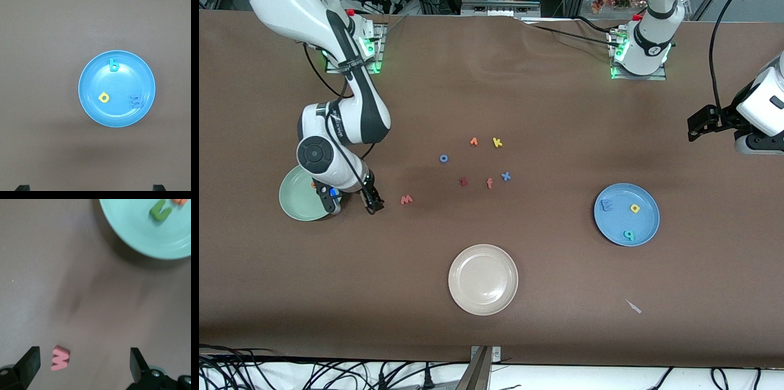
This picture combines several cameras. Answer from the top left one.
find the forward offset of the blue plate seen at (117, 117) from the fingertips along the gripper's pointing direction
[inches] around 15.5 inches
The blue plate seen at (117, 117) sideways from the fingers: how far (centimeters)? 4.2 centimeters right
